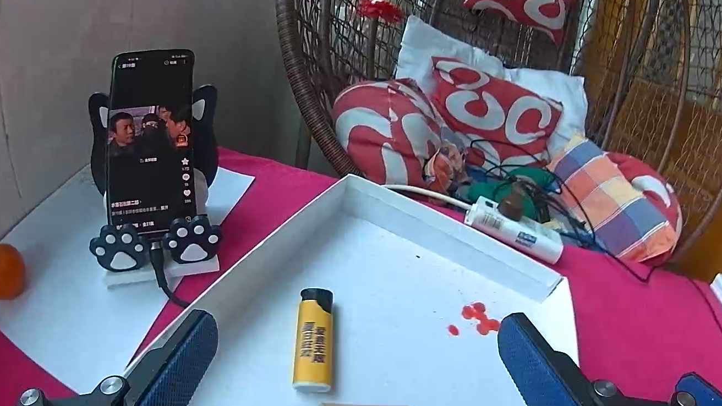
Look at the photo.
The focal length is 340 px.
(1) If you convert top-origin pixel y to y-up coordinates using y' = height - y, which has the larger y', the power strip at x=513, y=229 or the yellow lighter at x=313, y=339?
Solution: the power strip
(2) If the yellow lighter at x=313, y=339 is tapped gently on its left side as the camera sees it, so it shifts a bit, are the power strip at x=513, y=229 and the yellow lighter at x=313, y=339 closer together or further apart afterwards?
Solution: closer together
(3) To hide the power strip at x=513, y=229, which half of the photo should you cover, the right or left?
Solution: right
